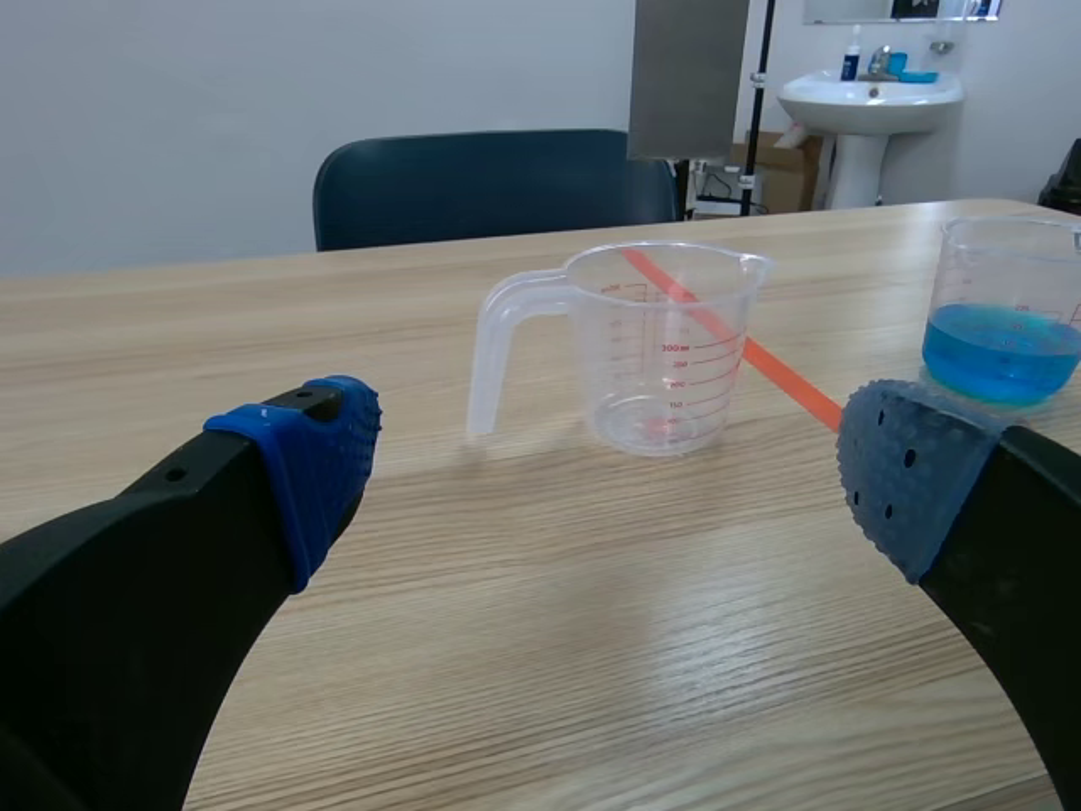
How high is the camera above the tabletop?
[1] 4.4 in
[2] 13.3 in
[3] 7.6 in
3
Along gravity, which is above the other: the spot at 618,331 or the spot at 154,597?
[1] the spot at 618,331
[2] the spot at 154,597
2
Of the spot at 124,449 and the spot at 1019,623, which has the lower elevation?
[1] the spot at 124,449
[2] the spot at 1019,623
1
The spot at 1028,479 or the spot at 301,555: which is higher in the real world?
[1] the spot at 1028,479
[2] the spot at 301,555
1
